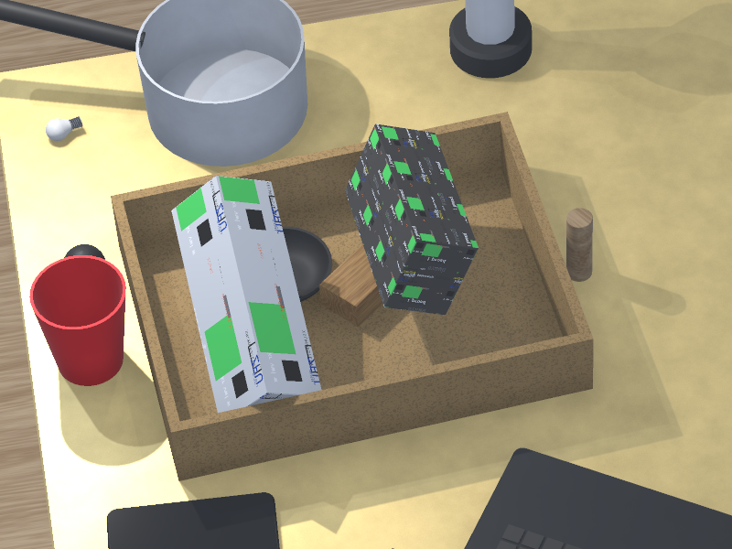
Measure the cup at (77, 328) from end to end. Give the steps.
Real span ≈ 12.3 cm
Edge pixels: (77, 255), (77, 383)
Span in pixels = 383 − 255 = 128 px
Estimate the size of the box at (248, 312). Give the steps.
Real span ≈ 22.5 cm
Edge pixels: (218, 176), (269, 401)
Span in pixels = √((269 − 218)² + (401 − 176)²) = 231 px
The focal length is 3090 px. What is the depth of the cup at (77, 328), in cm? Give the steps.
Depth = focal length × real span / span in pixels = 3090 × 12.3 / 128 = 296.9 cm
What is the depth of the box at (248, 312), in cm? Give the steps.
Depth = focal length × real span / span in pixels = 3090 × 22.5 / 231 = 301.0 cm
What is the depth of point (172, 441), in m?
2.829
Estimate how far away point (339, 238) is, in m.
3.055
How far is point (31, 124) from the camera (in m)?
3.179
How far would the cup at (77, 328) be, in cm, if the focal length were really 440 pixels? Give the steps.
Depth = focal length × real span / span in pixels = 440 × 12.3 / 128 = 42.3 cm
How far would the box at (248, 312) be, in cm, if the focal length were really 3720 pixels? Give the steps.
Depth = focal length × real span / span in pixels = 3720 × 22.5 / 231 = 362.3 cm
